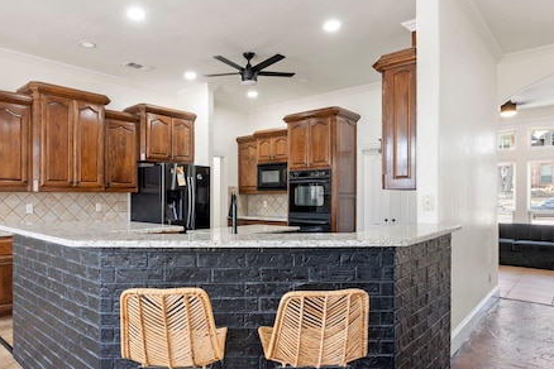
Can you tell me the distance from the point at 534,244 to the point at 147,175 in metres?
6.49

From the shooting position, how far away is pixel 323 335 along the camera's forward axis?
1651 mm

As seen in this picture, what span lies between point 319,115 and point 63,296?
455 centimetres

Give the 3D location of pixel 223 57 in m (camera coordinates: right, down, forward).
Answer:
(-0.64, -1.45, 4.80)

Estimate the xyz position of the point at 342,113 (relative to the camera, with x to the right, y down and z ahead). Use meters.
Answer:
(0.88, -0.99, 6.04)

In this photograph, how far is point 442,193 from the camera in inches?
126

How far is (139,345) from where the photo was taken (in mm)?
1598

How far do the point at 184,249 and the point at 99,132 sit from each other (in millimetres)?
3429

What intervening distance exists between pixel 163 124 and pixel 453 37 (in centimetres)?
356

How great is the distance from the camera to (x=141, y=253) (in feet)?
6.29

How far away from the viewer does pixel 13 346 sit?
2872 millimetres

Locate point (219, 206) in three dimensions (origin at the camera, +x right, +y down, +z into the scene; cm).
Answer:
(-102, 39, 714)

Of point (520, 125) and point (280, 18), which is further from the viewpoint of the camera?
point (520, 125)

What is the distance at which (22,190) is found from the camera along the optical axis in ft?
13.7

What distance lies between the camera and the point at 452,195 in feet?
11.3

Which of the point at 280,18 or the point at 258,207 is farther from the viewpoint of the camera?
the point at 258,207

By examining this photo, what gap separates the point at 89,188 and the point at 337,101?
395 centimetres

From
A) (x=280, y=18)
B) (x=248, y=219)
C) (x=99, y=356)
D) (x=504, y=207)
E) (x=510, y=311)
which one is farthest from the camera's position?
(x=504, y=207)

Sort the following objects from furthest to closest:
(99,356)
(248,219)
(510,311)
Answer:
(248,219)
(510,311)
(99,356)

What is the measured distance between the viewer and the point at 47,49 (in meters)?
4.43

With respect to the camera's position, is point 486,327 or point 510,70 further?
point 510,70

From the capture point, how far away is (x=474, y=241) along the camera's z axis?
409cm

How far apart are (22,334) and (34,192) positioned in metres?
2.26
